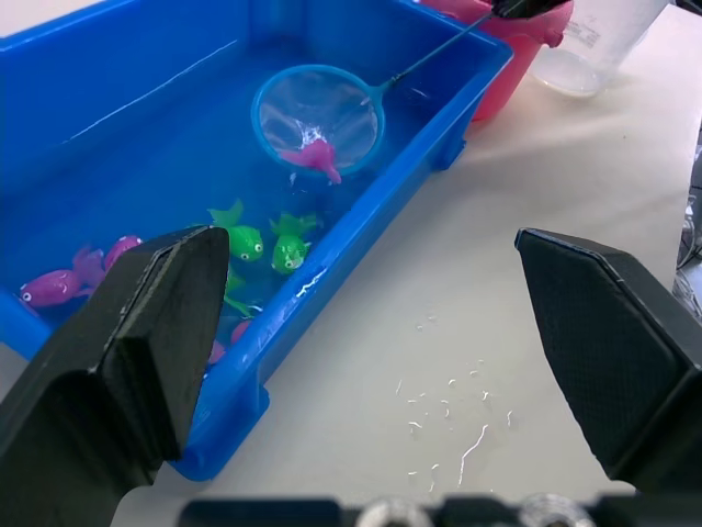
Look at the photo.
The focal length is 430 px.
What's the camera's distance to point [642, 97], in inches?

16 in.

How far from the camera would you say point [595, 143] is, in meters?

0.37 m.

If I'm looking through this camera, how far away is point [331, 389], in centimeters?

22 cm.

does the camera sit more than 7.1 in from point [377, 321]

Yes.

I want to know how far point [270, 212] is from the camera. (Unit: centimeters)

25 cm.

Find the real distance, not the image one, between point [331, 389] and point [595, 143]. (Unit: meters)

0.32 m.

